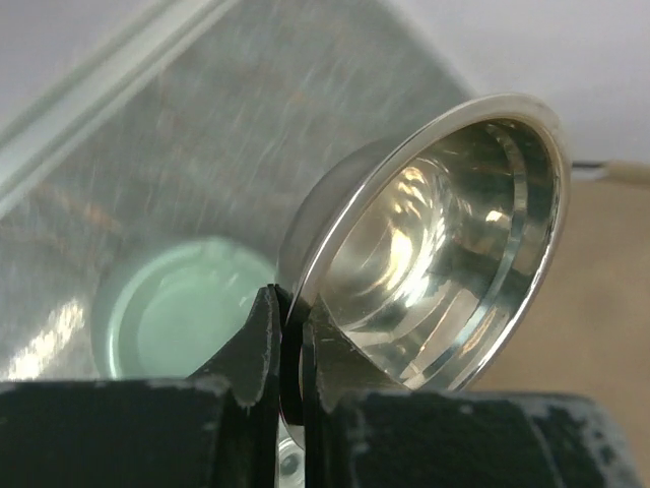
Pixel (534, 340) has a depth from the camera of 34.2 cm.
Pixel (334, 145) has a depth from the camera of 43.3 cm.
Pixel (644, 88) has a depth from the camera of 43.5 cm.
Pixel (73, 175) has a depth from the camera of 32.5 cm.
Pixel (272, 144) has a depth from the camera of 40.4 cm.
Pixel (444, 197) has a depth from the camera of 18.8 cm.
